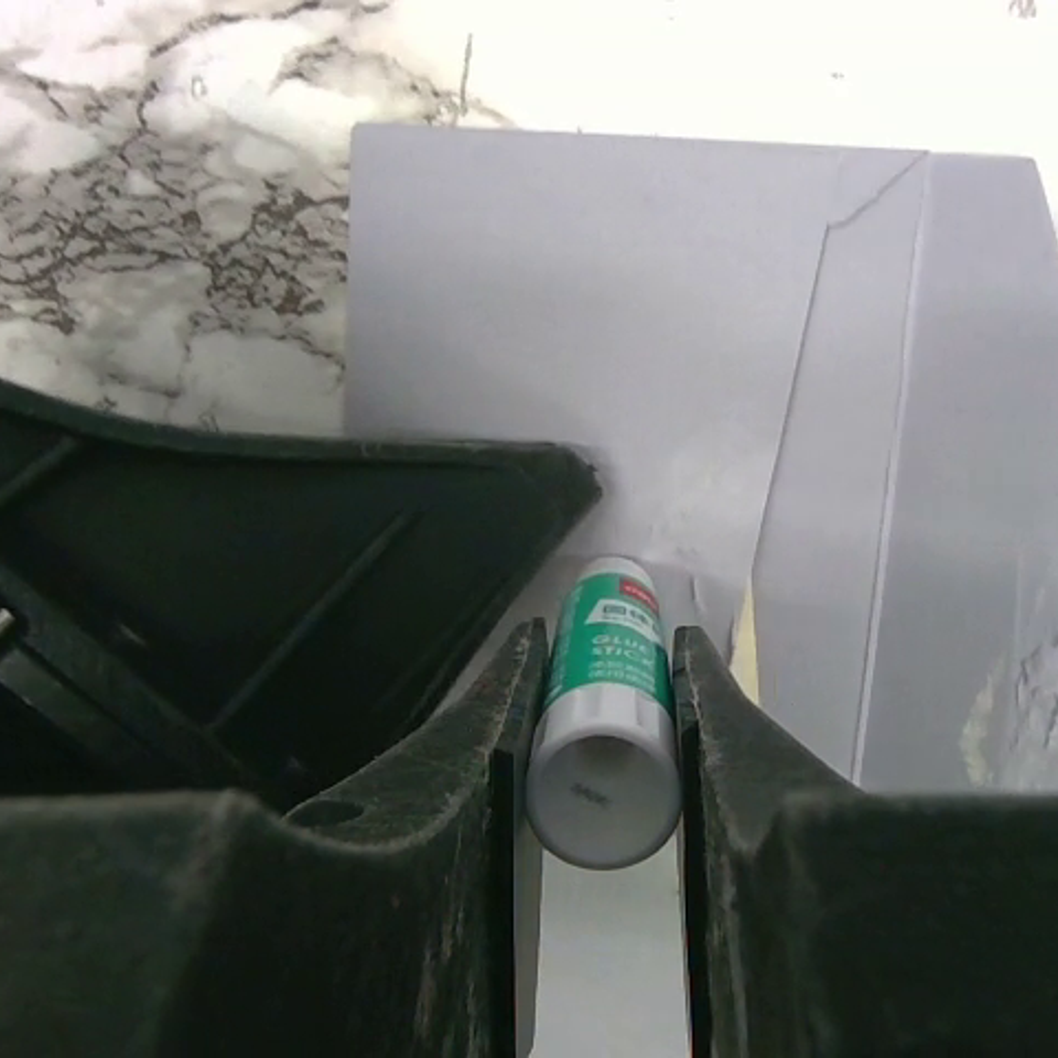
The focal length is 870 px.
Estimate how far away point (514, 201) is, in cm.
16.8
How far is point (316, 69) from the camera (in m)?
0.167
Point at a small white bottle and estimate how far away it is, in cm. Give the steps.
Pixel: (602, 772)
Opposite edges: (543, 714), (671, 714)
Span in the image = 671 - 543 = 128 px
Physical span ~ 1.7 cm
Depth = focal length * physical span / span in the image = 870 * 1.7 / 128 = 11.6 cm
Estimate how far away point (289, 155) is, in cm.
17.1
